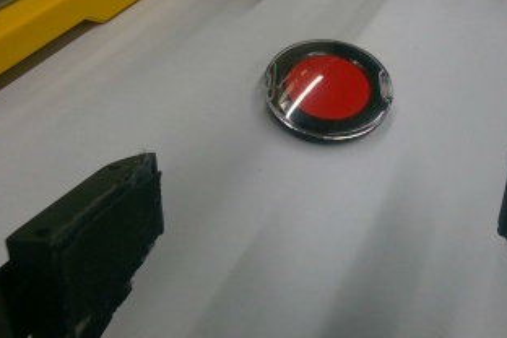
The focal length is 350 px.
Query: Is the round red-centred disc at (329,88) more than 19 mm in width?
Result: Yes
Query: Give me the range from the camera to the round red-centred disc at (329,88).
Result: Roughly 17.1 cm from the viewpoint.
